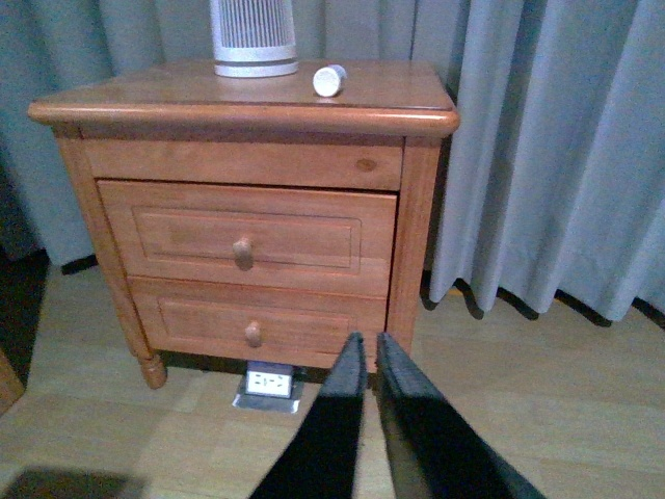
Prompt: Looking at the gripper, is the nightstand at column 255, row 208 off to its left or its right?
Response: left

Prompt: Advance the TCP 27 centimeters along its approach direction: would it remain short of the drawer at column 322, row 241? Return a boolean.
Response: true

Prompt: How big is the sideways gap from the hand to the drawer at column 322, row 241, and which way? (Unit: cm)
Response: left: 2.2 centimeters

Prompt: what is distance of the nightstand at column 255, row 208 to the camera
(Unit: cm)
Response: around 51.5 centimeters

